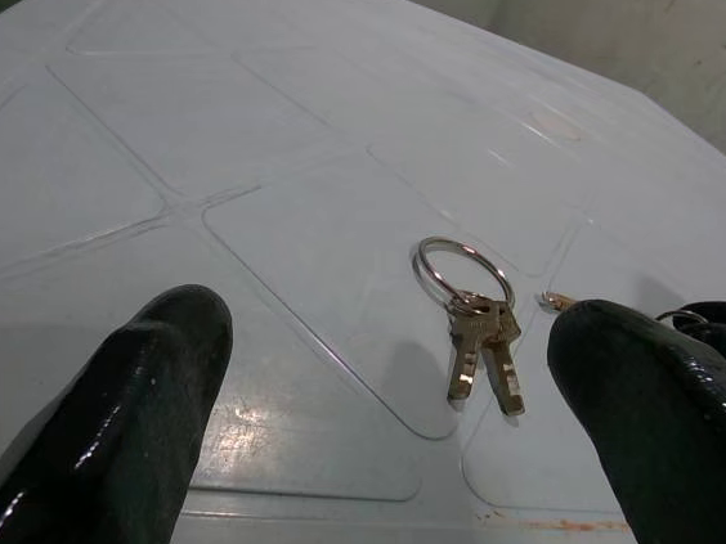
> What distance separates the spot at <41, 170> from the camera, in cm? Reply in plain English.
Looking through the camera, the spot at <41, 170> is about 16.1 centimetres away.
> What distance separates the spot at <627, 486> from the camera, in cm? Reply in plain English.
Looking through the camera, the spot at <627, 486> is about 8.1 centimetres away.
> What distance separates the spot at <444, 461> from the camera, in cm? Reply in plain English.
Looking through the camera, the spot at <444, 461> is about 13.2 centimetres away.
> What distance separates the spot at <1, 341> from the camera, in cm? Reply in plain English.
Looking through the camera, the spot at <1, 341> is about 11.3 centimetres away.
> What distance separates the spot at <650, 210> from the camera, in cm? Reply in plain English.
Looking through the camera, the spot at <650, 210> is about 36.8 centimetres away.
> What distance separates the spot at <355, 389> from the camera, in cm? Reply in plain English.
Looking through the camera, the spot at <355, 389> is about 14.0 centimetres away.
